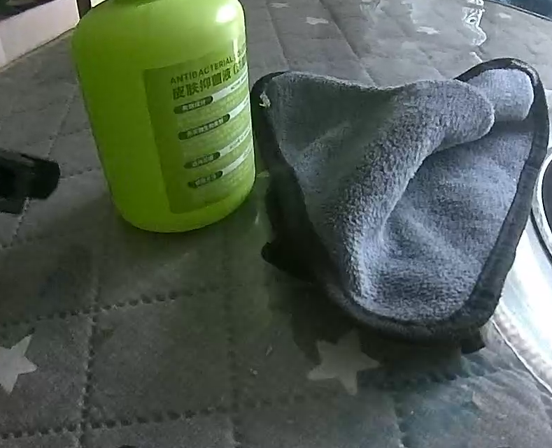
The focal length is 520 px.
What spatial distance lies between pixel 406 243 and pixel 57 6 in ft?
13.441

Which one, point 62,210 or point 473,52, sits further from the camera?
point 473,52

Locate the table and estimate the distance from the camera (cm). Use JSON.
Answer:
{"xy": [176, 335], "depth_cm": 18.8}

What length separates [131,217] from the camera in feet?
0.744

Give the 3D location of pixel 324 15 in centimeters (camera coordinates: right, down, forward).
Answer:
(4.3, -20.3, 47.3)

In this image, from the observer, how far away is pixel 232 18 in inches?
7.36

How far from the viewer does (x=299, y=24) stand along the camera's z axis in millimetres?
455

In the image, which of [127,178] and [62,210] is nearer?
[127,178]

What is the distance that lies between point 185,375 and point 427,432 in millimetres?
85

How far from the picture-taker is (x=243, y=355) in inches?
7.07

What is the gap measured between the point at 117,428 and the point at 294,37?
0.356 m

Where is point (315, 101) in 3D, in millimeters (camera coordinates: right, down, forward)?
(20, -66, 275)

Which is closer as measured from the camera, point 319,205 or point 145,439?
point 145,439

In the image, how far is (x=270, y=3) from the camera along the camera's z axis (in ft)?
1.704

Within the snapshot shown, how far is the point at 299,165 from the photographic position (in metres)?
0.231

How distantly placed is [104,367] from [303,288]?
0.082 m

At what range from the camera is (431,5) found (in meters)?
0.510

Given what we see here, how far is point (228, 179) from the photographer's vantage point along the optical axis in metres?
0.220
